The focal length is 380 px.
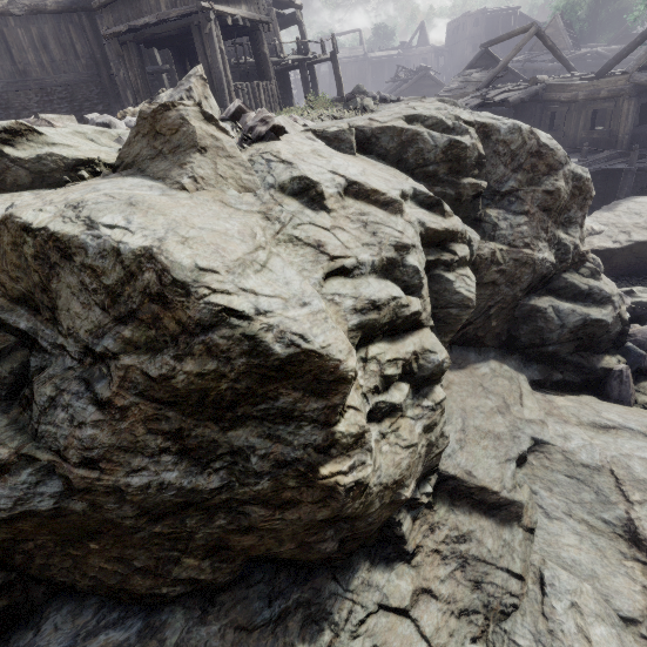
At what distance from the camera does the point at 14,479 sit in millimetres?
2565

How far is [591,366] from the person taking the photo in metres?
8.37

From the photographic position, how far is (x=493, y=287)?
7196 mm

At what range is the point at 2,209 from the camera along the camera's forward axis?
3.33 m

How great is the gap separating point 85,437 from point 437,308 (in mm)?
4502

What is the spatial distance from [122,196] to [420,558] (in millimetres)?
5099

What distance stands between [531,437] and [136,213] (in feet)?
21.0

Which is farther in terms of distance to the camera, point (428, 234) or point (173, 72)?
point (173, 72)

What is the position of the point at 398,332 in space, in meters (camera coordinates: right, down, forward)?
(0.88, 0.12, 4.39)

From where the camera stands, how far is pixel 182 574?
3.34 meters

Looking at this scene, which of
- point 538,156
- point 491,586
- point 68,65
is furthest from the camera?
point 68,65

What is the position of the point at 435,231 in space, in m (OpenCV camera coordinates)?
(1.50, -1.22, 5.09)

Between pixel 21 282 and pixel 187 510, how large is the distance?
2200mm

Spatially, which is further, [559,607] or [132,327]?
[559,607]

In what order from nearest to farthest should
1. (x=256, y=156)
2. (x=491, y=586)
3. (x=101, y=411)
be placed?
(x=101, y=411)
(x=256, y=156)
(x=491, y=586)

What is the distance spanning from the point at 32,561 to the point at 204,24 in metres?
12.7

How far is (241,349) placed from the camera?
2579mm

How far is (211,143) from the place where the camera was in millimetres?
3702

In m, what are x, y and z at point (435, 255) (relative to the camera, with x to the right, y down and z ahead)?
(1.56, -0.94, 5.29)

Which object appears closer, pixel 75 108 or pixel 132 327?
pixel 132 327

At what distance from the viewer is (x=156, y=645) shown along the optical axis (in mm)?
3332

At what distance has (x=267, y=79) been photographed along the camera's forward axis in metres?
13.6

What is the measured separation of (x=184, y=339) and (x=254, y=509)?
62.3 inches
